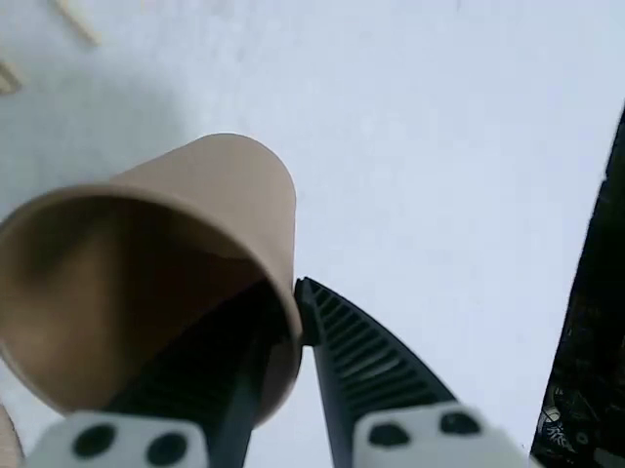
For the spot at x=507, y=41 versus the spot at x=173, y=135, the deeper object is the spot at x=507, y=41.
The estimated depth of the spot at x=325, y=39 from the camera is 0.237 m.
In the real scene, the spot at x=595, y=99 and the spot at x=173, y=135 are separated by 0.354 m, point to point.
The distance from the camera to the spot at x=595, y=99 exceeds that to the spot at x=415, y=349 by 0.074 m.
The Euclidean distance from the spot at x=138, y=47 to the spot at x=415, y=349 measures 0.242 m.
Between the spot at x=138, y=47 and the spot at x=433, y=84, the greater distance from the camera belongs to the spot at x=433, y=84.
